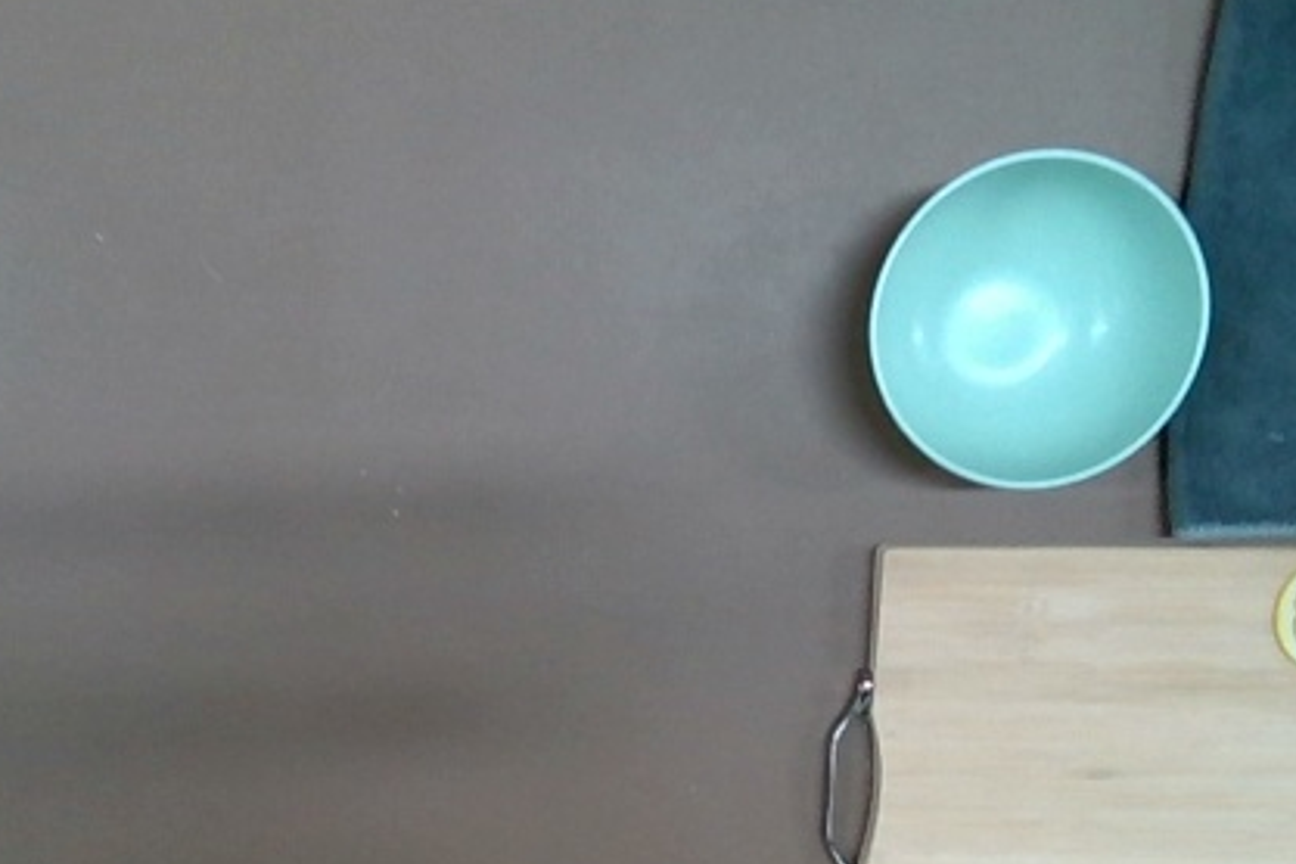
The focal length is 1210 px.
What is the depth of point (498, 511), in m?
0.570
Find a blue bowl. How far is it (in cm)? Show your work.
Pixel: (1042, 296)
Edges: (871, 318), (1207, 318)
Size in pixels = 1207 - 871 = 336 px
Physical size ≈ 13.0 cm
Depth = focal length * physical size / size in pixels = 1210 * 13.0 / 336 = 46.8 cm
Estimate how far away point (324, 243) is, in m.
0.551
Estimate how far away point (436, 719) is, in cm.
59.3
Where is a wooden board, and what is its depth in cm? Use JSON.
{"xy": [1132, 822], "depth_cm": 56.2}
